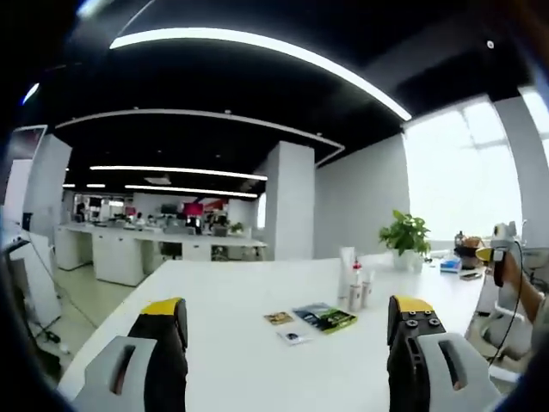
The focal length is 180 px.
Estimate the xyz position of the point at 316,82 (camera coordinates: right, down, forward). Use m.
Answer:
(0.513, -1.608, 1.909)

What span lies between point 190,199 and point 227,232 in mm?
1783

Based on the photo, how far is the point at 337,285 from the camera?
0.67m

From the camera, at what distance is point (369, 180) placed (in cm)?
277.2

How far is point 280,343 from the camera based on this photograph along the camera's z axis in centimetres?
28.0

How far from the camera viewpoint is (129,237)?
1.89m

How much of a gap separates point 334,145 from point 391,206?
5.286 feet

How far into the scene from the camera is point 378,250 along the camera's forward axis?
2.40 metres

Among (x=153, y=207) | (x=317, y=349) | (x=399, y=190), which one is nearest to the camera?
(x=317, y=349)

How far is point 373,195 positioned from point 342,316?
2.74m

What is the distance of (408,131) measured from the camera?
6.852 feet

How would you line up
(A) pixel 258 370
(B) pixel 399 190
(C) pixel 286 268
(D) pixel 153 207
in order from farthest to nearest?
(D) pixel 153 207 → (B) pixel 399 190 → (C) pixel 286 268 → (A) pixel 258 370

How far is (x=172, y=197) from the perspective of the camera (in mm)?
4637

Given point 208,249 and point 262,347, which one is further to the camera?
point 208,249

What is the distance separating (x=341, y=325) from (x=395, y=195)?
101.34 inches

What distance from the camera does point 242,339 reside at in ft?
0.94

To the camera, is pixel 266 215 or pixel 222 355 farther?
pixel 266 215

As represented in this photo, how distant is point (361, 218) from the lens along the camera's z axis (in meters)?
2.83

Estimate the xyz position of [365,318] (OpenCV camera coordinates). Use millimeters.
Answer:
(233, 290, 361)

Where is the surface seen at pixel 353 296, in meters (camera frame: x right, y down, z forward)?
(0.218, 0.250, 0.427)

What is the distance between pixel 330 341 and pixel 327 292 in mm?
323

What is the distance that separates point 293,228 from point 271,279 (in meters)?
2.31

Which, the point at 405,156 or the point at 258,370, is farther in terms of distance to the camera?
the point at 405,156
